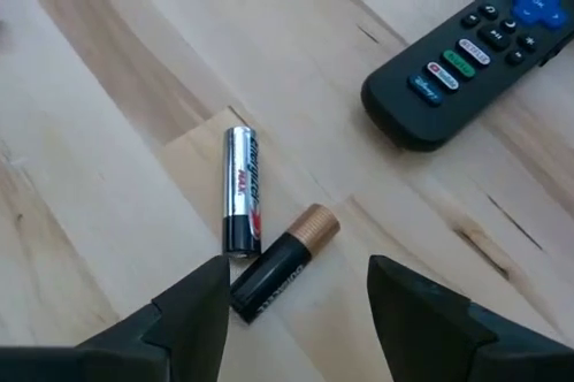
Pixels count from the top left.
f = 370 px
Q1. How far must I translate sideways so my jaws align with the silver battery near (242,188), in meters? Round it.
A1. left: 0.02 m

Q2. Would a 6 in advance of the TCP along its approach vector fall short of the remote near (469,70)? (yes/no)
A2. no

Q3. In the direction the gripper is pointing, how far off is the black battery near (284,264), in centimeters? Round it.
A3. roughly 2 cm

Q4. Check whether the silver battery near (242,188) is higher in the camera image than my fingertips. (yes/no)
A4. yes

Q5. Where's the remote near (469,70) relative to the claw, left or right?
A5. right

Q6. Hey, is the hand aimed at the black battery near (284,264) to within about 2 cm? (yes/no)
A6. yes

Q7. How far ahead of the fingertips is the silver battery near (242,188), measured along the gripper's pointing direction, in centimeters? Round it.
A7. roughly 4 cm

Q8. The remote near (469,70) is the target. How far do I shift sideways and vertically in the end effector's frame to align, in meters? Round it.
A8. right: 0.07 m; up: 0.06 m

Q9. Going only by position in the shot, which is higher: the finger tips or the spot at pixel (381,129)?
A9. the spot at pixel (381,129)

